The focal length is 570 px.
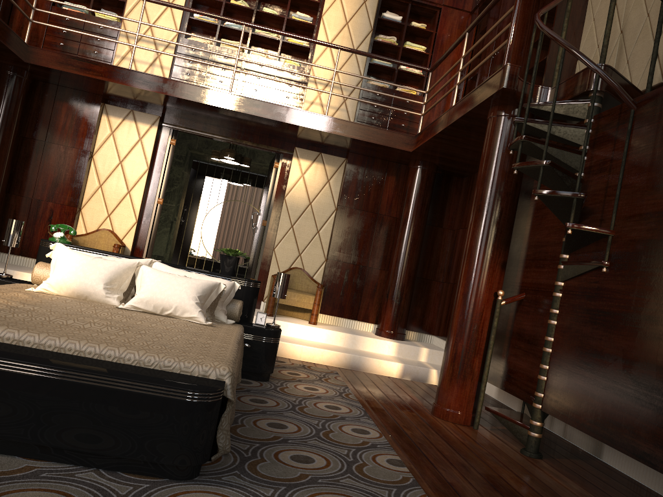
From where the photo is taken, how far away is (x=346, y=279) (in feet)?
20.9

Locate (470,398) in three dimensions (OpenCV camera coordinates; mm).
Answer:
(935, 1010, 3867)

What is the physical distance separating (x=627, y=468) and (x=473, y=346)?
3.69ft

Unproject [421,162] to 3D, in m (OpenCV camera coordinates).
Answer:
(0.96, -0.92, 6.13)

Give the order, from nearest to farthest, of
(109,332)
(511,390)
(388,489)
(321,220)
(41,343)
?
(41,343) < (388,489) < (109,332) < (511,390) < (321,220)

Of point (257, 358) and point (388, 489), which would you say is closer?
point (388, 489)

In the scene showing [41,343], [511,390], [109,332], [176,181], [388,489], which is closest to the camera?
[41,343]

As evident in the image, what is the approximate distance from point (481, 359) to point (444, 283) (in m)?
2.62

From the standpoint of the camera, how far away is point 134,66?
622cm

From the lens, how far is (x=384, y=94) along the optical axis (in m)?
5.85

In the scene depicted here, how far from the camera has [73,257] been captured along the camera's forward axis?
11.0ft

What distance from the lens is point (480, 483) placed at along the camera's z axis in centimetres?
267

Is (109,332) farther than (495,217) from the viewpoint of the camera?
No

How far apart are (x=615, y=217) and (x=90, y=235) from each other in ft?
16.3

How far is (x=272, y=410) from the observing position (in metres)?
3.20

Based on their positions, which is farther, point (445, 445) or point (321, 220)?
point (321, 220)

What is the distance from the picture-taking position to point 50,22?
6.18 meters

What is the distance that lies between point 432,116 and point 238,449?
513cm

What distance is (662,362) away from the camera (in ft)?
8.17

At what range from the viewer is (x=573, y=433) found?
3982mm

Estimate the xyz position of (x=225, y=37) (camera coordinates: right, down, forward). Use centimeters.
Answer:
(-124, -247, 673)

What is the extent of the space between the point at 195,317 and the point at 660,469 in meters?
2.40

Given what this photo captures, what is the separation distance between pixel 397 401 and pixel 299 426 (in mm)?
1402
